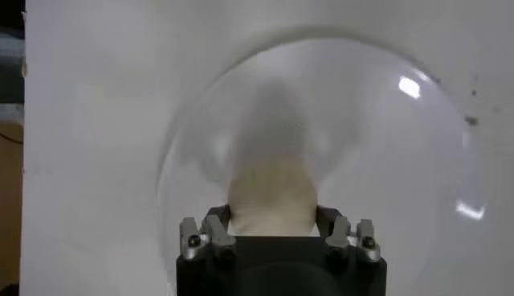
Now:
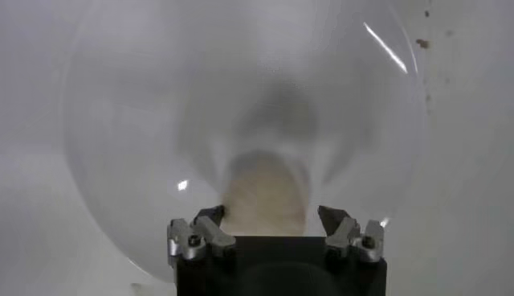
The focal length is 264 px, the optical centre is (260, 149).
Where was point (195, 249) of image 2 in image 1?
on the gripper
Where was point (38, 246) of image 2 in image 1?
out of view
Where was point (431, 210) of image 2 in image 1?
[482, 278]
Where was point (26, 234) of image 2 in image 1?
out of view
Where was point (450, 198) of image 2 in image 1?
[500, 266]
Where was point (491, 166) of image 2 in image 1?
out of view
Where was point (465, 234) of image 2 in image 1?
out of view
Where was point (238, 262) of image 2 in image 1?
on the gripper
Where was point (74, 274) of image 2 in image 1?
out of view
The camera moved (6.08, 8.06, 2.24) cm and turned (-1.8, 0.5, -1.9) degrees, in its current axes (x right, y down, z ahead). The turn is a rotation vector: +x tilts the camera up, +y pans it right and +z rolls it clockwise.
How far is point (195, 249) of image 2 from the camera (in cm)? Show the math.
Same point in image 1: it moves with the camera, so can't triangulate
Estimated depth ≈ 13.8 cm
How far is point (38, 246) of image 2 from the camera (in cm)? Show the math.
Same point in image 1: out of view, so can't triangulate
Estimated depth ≈ 23.5 cm
